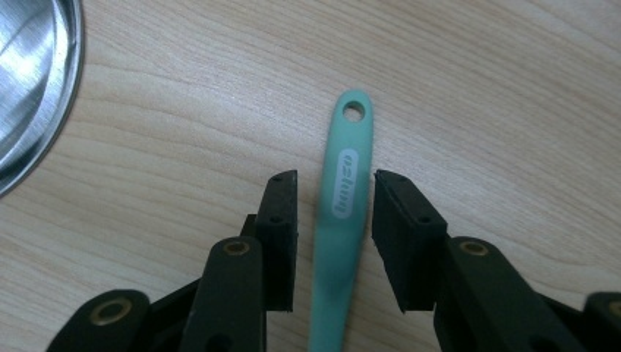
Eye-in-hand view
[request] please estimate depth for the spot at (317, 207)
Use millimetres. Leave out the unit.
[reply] 118
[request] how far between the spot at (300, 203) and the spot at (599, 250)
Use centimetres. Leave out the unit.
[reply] 11.1
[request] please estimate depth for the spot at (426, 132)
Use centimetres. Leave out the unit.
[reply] 11.9
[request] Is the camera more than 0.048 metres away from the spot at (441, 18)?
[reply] Yes.
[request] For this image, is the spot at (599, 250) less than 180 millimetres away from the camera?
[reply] Yes.
